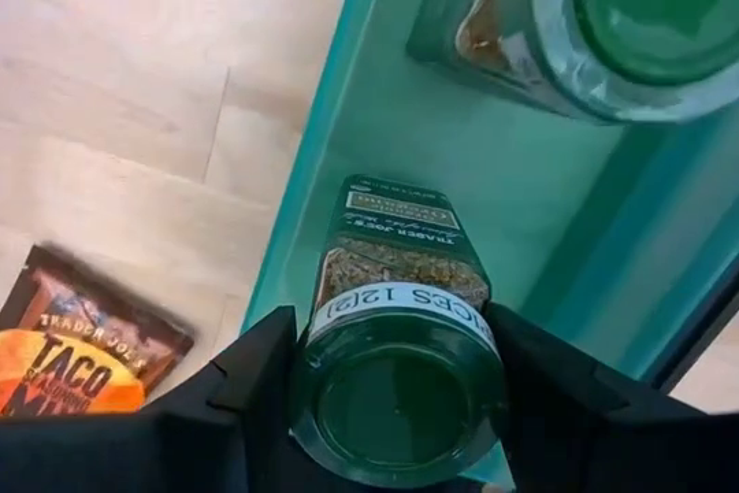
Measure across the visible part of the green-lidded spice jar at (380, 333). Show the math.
Actual size ≈ 3.7 cm
Opposite edges: (310, 318), (499, 359)
Apparent size = sqrt((499 - 310)^2 + (359 - 318)^2) = 193 px
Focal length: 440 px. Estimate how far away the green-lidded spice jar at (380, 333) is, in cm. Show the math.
Distance from the camera = focal length * actual size / apparent size = 440 * 3.7 / 193 = 8.4 cm
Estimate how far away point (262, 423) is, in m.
0.07
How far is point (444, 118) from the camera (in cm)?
17.0
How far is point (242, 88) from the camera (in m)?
0.17
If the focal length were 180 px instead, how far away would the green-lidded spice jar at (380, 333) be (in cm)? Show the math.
Distance from the camera = focal length * actual size / apparent size = 180 * 3.7 / 193 = 3.5 cm
